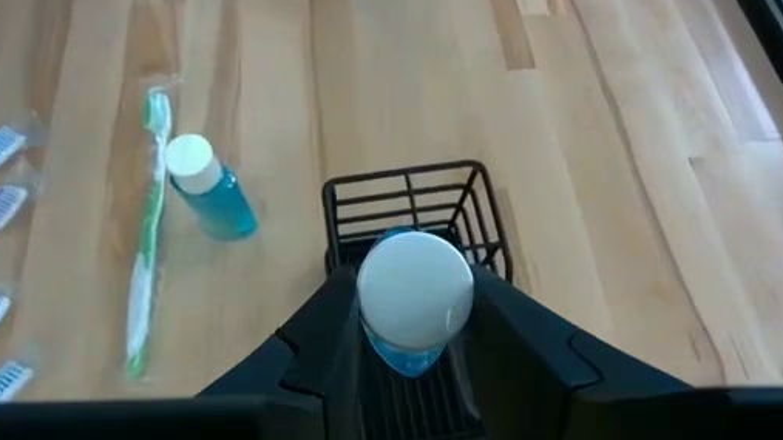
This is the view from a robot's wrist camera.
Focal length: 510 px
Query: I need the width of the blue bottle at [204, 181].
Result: Measured across, the blue bottle at [204, 181] comes to 3 centimeters.
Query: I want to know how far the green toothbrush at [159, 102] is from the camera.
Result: The depth of the green toothbrush at [159, 102] is 34 centimeters.
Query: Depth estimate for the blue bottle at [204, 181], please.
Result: The z-distance from the camera to the blue bottle at [204, 181] is 24 centimeters.
